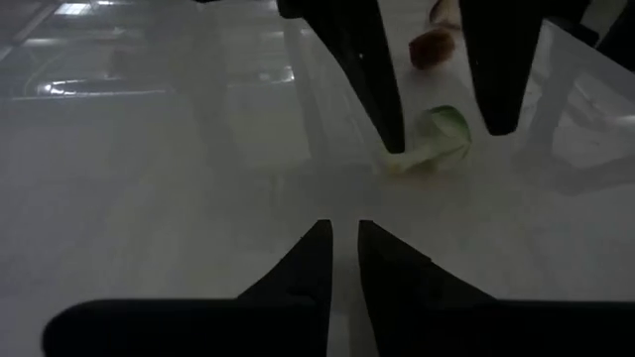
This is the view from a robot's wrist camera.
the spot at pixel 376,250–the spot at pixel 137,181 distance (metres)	0.121
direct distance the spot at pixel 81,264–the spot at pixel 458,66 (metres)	0.237
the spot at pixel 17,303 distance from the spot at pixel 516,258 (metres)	0.184
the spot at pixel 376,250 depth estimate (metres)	0.083
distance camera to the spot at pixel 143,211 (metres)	0.137
